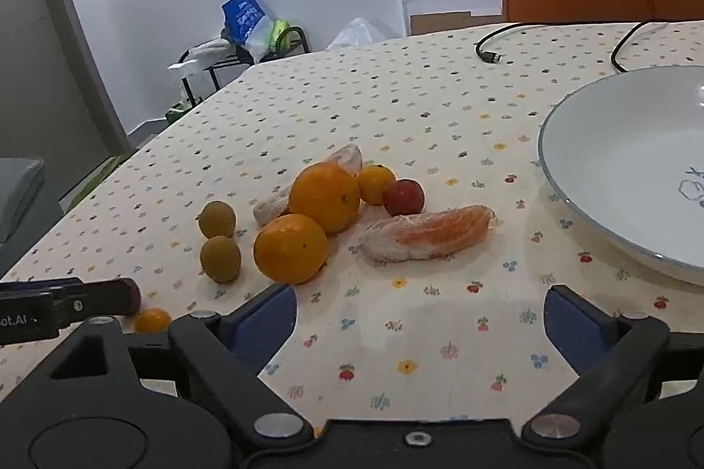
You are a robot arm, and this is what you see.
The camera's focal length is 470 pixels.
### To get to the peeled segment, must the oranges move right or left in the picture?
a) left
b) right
b

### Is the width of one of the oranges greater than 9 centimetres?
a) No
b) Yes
a

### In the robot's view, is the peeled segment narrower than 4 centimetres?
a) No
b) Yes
b

